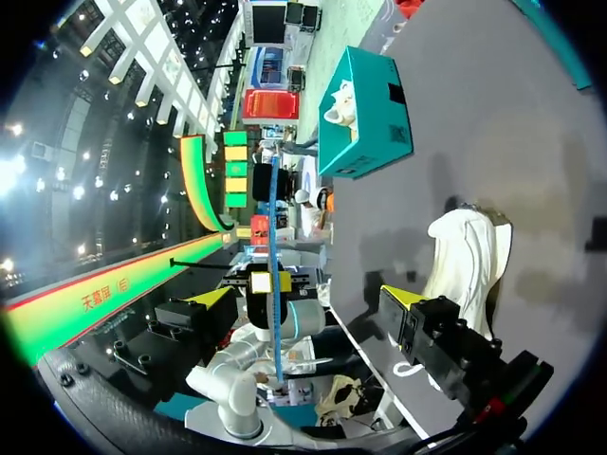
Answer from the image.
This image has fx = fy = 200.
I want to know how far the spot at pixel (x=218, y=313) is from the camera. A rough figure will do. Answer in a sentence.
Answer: The distance between the lens and the spot at pixel (x=218, y=313) is 9 centimetres.
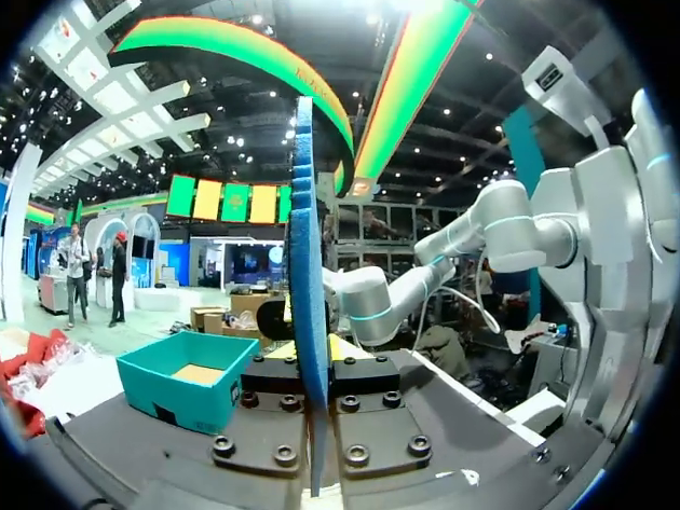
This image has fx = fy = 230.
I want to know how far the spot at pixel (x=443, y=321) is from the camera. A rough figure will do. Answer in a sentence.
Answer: The distance between the lens and the spot at pixel (x=443, y=321) is 263 centimetres.
